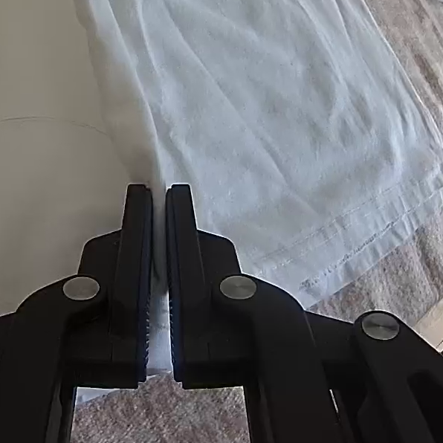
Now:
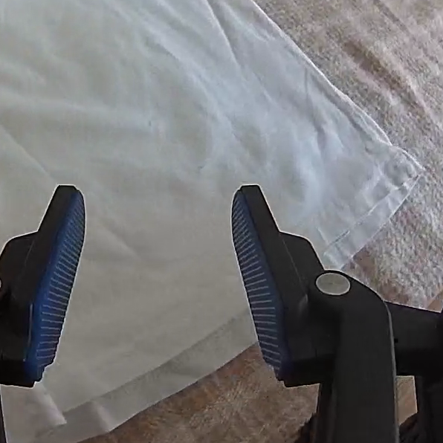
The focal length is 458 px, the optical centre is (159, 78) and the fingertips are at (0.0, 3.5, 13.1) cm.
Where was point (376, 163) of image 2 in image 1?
[437, 159]
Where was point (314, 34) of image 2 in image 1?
[395, 37]
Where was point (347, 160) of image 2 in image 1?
[418, 150]
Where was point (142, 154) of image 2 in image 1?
[286, 87]
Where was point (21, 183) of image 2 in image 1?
[189, 80]
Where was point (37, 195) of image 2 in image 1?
[205, 97]
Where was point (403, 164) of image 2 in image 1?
out of view
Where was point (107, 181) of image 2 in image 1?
[261, 103]
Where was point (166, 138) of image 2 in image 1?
[303, 81]
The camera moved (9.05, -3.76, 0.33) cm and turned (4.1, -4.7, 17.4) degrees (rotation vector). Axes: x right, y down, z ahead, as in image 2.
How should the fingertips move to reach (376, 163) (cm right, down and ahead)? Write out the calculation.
Same point in image 1: (437, 159)
Lens distortion: too large to triangulate
Depth ≈ 24.2 cm
Right of the camera ≈ 12.7 cm
Down from the camera ≈ 5.0 cm
From the fingertips = (right, down, depth) − fingertips = (12.7, 5.0, 24.2) − (0.0, 3.5, 13.1) = (12.7, 1.5, 11.1) cm
Between the fingers? no
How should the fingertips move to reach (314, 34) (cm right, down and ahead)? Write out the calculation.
Same point in image 1: (395, 37)
Lens distortion: too large to triangulate
Depth ≈ 32.0 cm
Right of the camera ≈ 11.4 cm
Down from the camera ≈ -3.2 cm
From the fingertips = (right, down, depth) − fingertips = (11.4, -3.2, 32.0) − (0.0, 3.5, 13.1) = (11.4, -6.7, 18.9) cm
Between the fingers? no
